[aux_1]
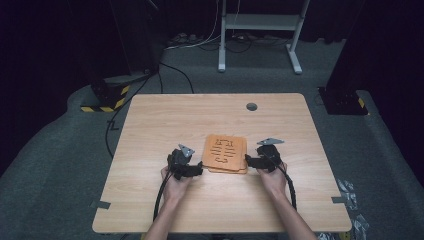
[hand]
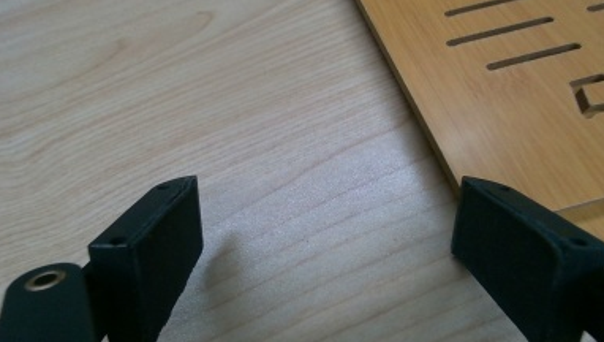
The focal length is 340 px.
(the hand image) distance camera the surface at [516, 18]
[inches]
5.4 inches.
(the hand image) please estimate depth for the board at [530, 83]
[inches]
4.9 inches.
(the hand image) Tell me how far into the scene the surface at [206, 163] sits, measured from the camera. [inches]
4.9 inches.
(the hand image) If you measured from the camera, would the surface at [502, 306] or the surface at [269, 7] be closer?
The surface at [502, 306].
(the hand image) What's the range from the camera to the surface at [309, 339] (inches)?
3.7 inches.
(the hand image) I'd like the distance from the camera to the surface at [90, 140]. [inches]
5.2 inches.
